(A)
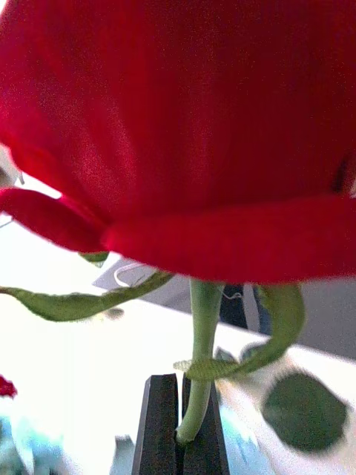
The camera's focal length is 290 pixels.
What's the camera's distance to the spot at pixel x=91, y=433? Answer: Around 392 mm.
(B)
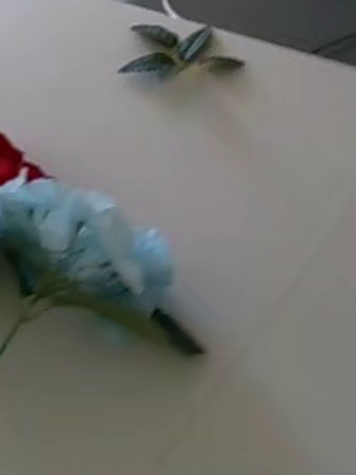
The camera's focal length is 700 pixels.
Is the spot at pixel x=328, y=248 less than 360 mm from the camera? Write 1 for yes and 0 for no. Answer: 0
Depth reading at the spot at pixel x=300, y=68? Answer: Around 666 mm.
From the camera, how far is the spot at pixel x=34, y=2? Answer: Around 849 mm.
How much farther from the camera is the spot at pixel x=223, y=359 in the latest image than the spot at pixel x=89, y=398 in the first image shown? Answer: 72 mm.
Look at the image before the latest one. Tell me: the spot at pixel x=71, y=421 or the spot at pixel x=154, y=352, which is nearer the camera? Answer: The spot at pixel x=71, y=421.
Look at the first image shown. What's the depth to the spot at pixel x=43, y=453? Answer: Around 326 mm.
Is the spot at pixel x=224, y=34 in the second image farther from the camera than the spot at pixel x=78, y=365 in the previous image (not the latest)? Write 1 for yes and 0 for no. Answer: 1
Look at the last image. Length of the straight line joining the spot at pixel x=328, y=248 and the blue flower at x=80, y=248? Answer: Around 191 mm.
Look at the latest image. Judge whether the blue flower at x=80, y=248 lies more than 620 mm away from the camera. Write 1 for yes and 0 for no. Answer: 0
